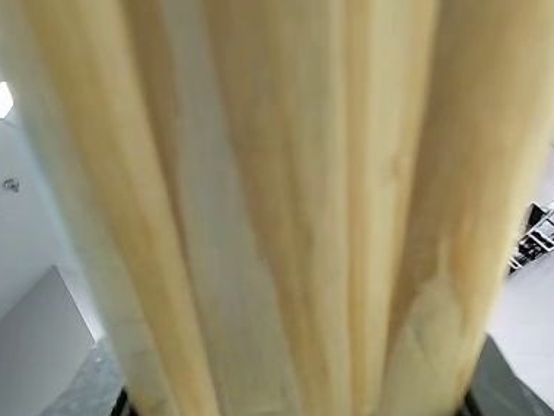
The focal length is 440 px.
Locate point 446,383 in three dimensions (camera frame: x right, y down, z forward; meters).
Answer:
(0.022, 0.022, 0.053)

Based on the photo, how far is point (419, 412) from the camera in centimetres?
5.5

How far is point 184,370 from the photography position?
2.07 inches

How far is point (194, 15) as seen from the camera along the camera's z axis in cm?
3.9

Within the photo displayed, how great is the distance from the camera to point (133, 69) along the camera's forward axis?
0.041m

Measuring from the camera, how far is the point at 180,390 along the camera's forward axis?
54mm

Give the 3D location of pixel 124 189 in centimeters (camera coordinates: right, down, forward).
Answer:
(-1.5, -0.2, 4.5)

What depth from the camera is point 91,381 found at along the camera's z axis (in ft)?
0.207

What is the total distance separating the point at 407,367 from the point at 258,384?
1.9 cm

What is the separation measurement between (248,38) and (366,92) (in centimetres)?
1.1

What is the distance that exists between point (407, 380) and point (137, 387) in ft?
0.115

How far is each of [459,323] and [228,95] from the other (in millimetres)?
36

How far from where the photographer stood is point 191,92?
42 mm

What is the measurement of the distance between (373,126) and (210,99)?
0.049 feet

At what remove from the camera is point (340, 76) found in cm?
4.1

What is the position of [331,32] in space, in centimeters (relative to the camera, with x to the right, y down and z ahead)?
(0.5, -1.4, 3.9)

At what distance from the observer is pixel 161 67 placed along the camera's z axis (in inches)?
1.62
